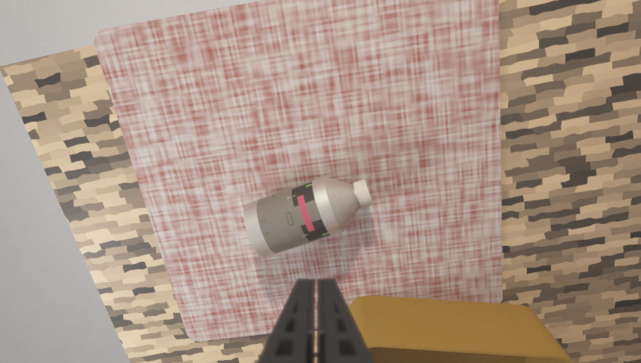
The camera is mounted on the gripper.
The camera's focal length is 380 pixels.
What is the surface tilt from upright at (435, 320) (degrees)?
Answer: Approximately 0 degrees.
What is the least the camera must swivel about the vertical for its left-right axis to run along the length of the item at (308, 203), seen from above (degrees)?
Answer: Approximately 21 degrees.
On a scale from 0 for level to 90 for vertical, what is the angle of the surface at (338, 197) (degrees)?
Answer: Approximately 46 degrees.
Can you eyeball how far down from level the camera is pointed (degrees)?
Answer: Approximately 72 degrees.
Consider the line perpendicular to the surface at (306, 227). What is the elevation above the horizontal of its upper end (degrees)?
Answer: Approximately 84 degrees.
